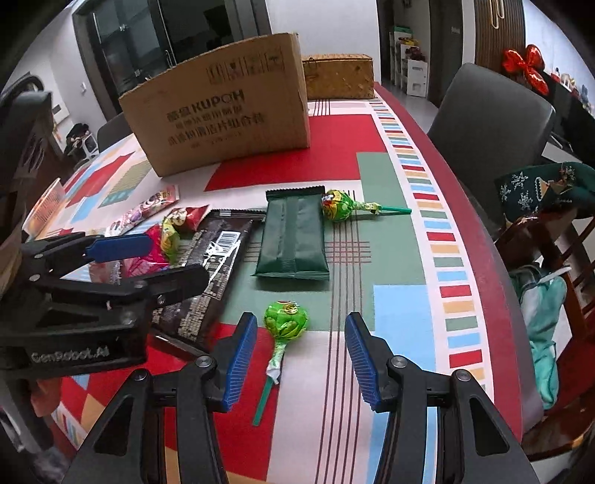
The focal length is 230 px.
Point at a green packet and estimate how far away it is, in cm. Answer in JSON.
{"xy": [292, 247], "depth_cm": 16.4}
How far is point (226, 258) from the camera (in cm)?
16.0
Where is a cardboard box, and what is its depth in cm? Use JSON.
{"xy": [236, 99], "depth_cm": 20.2}
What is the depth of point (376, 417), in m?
0.099
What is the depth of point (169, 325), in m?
0.134
